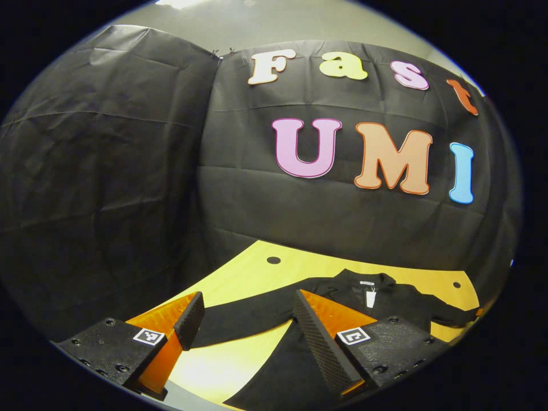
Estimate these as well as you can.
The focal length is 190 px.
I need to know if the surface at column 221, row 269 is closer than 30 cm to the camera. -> No
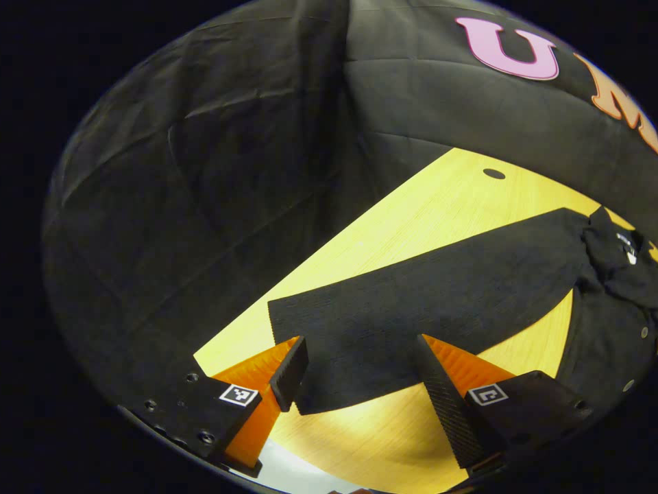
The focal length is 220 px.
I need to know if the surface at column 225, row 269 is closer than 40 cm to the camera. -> No
